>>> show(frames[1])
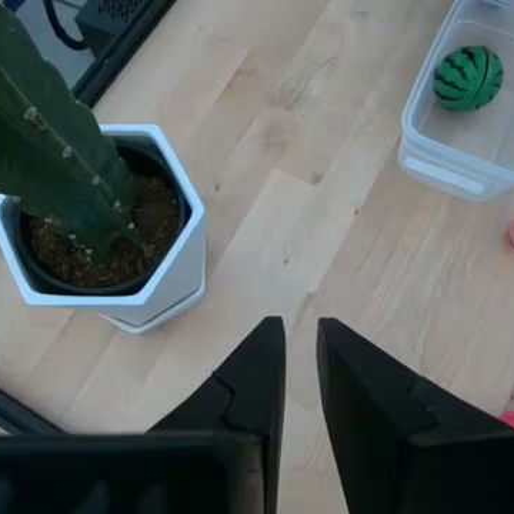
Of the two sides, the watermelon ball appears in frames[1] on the right.
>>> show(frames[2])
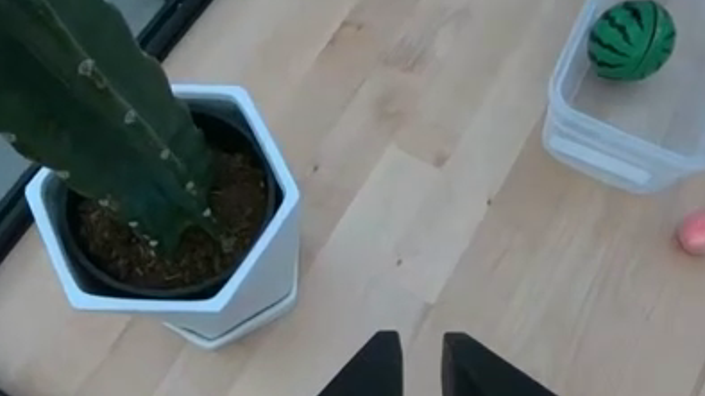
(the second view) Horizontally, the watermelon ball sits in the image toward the right.
